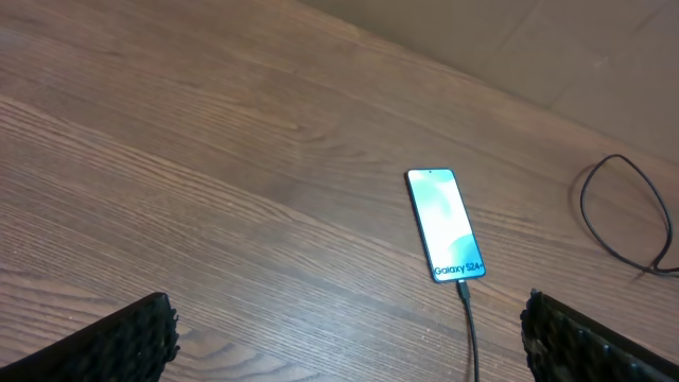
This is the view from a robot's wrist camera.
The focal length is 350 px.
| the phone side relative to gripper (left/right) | Right |
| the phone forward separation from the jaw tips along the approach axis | 32.1 centimetres |
